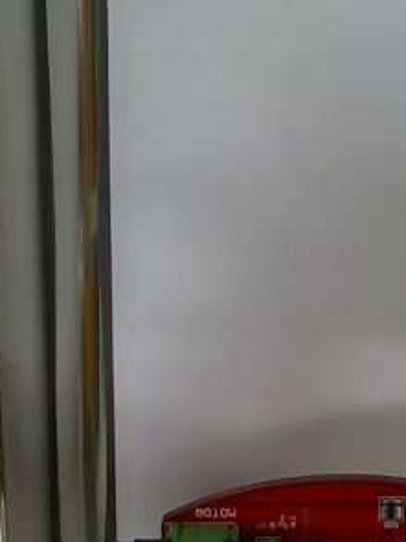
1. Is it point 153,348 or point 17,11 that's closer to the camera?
point 17,11
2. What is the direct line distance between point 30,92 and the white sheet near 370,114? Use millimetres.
about 60 mm
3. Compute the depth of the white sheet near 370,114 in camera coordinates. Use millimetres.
about 130 mm
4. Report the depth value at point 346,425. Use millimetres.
about 150 mm
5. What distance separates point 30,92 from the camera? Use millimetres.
about 114 mm
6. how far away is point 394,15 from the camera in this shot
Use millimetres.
about 125 mm
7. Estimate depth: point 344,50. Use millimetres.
about 126 mm
